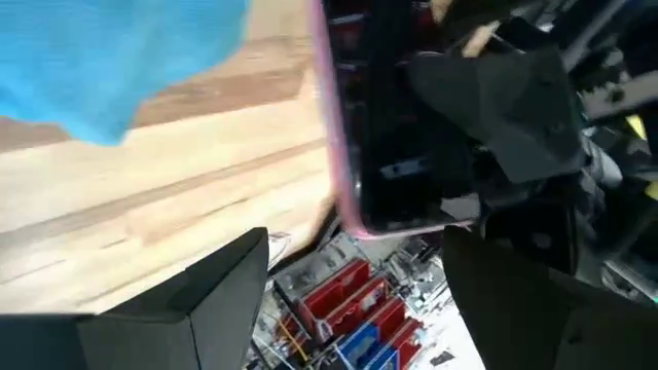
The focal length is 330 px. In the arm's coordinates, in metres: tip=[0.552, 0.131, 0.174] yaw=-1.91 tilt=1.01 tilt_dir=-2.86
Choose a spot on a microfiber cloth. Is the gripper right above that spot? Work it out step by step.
Microfiber cloth: at (95, 52)
Spot straight below the gripper: (131, 8)
Gap right in the image ≈ -0.026 m
Gap up in the image ≈ -0.011 m
Image right, in the arm's axes = (cos(yaw), sin(yaw)) = (cos(-1.91), sin(-1.91)) = (-0.333, -0.943)
Image up, in the arm's axes = (-sin(yaw), cos(yaw)) = (0.943, -0.333)
Move = gap right × image right + gap up × image up = -0.026 × (-0.333, -0.943) + (-0.011) × (0.943, -0.333) = (-0.002, 0.028) m
Target = tip + move = (0.552, 0.131) + (-0.002, 0.028) = (0.550, 0.159) m
Distance to move = √((-0.002)² + 0.028²) = 0.028 m
Lined up (within 0.02 m)? 0.028 ≥ 0.02, so no
